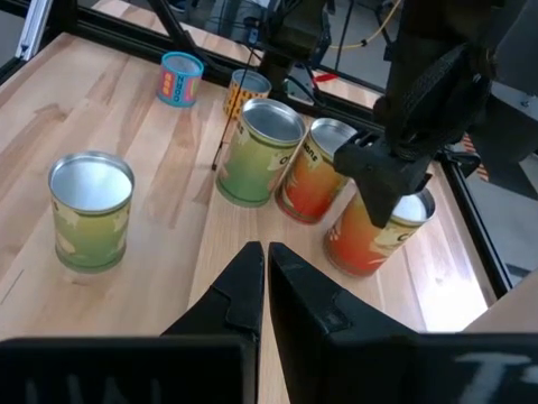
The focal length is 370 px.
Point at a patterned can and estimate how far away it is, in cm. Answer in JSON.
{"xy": [91, 180], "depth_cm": 30.2}
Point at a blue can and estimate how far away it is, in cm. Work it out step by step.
Pixel: (181, 66)
Edge pixels: (172, 104), (185, 53)
Size in the image = sqrt((185 - 172)^2 + (104 - 53)^2) = 53 px
Physical size ≈ 8.1 cm
Distance = focal length * physical size / size in the image = 370 * 8.1 / 53 = 56.5 cm
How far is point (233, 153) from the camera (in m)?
0.373
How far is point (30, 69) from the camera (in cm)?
51.8
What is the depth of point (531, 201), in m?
2.394
